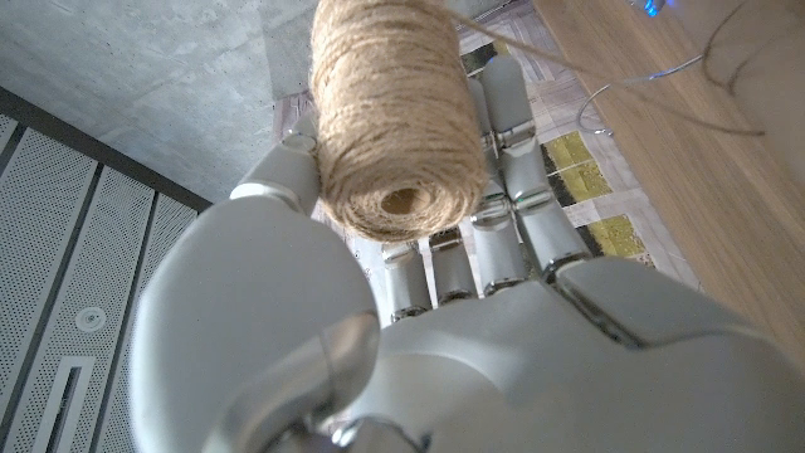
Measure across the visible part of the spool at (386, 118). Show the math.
Actual span ≈ 5.1 cm
Opposite edges: (319, 123), (474, 112)
Span in the image = √((474 - 319)² + (123 - 112)²) = 155 px
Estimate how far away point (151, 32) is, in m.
0.80
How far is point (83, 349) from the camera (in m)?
0.87
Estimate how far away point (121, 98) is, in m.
0.94
